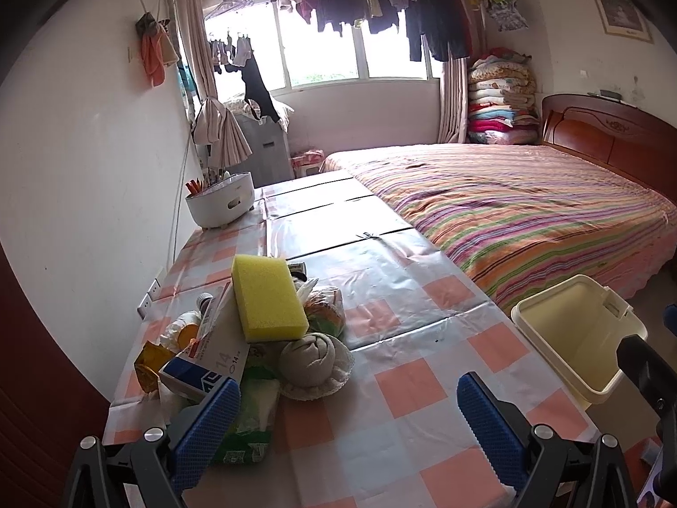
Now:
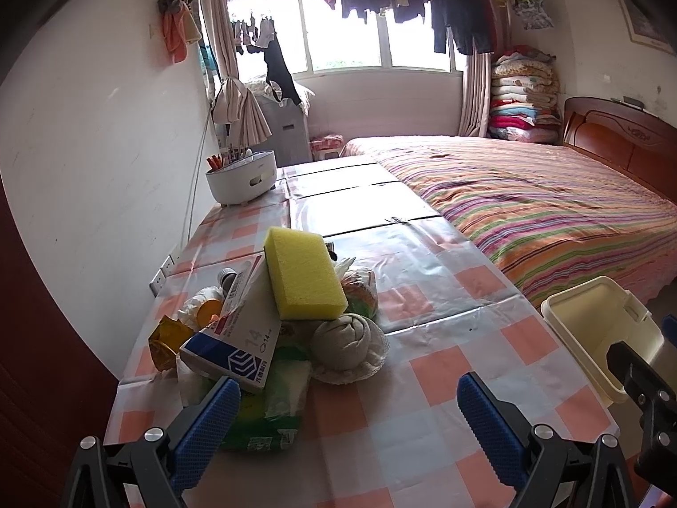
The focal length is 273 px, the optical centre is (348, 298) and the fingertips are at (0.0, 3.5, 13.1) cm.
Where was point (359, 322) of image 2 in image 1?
[322, 341]
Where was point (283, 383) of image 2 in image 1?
[253, 401]
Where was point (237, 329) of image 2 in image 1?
[208, 352]
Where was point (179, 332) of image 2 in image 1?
[162, 356]
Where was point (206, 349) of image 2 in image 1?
[182, 371]
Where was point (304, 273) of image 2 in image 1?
[266, 298]
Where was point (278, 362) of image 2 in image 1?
[248, 381]
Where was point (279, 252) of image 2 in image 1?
[242, 279]
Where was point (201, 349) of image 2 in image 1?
[177, 372]
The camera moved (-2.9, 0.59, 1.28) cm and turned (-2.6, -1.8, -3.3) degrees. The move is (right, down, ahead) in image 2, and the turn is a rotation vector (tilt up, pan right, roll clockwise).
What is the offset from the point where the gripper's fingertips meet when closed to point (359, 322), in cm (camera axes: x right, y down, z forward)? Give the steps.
In image 1: (322, 341)
Lens distortion: small
Corrected for the turn = (322, 341) rotated by (2.6, 1.8, 3.3) degrees = (329, 327)
Shift in x = 329 − 359 = -30 px
Pixels from centre = 329 − 348 = -19 px
Depth = (focal length × move right − pixels from centre × move ahead) / shift = (273 × (-2.9) − (-19) × 1.28) / (-30) = (-791.7 − (-24.32)) / (-30) = -767.38 / (-30) = 25.6 cm
Right of the camera = (x − centre x) × depth / focal length = (359 − 348) × 25.6 / 273 = 1.0 cm
Down from the camera = (y − centre y) × depth / focal length = (322 − 298) × 25.6 / 273 = 2.3 cm
From the fingertips = (right, down, depth) − fingertips = (1.0, 2.3, 25.6) − (0.0, 3.5, 13.1) = (1.0, -1.2, 12.5) cm
Is that point where the fingertips would close? no
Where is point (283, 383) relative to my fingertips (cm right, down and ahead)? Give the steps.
In image 1: (253, 401)
Lens distortion: too large to triangulate
Depth ≈ 21.7 cm
Right of the camera ≈ -5.5 cm
Down from the camera ≈ 7.1 cm
From the fingertips = (right, down, depth) − fingertips = (-5.5, 7.1, 21.7) − (0.0, 3.5, 13.1) = (-5.5, 3.6, 8.6) cm
Is that point where the fingertips would close? no
